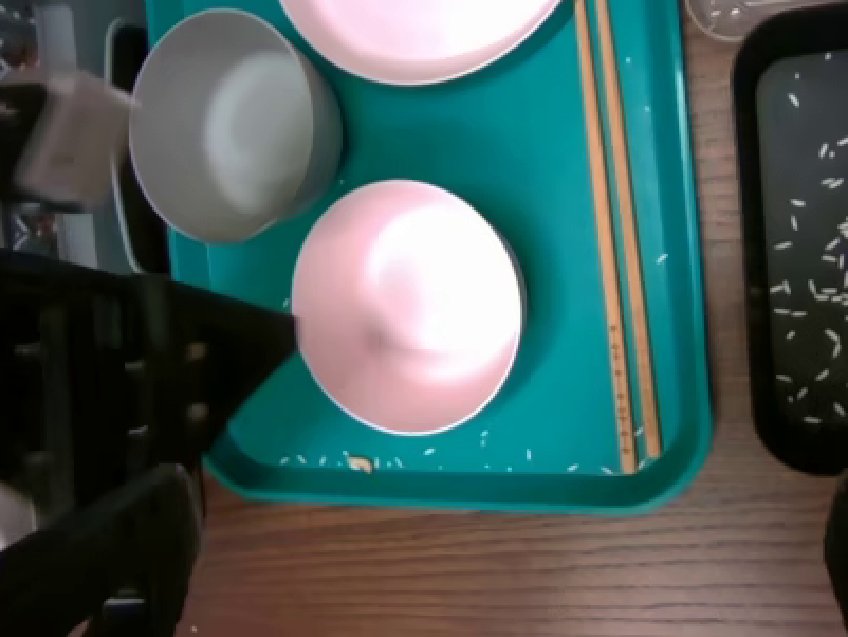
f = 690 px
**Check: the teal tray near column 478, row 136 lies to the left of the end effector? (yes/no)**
yes

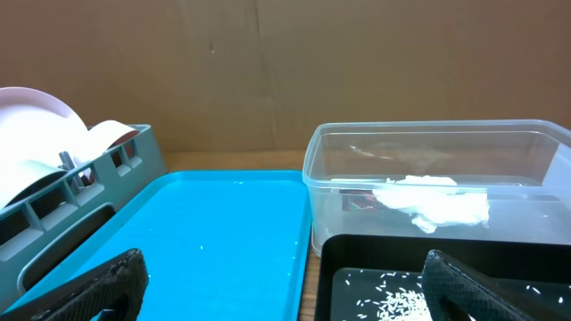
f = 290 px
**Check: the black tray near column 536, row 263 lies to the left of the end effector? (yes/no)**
no

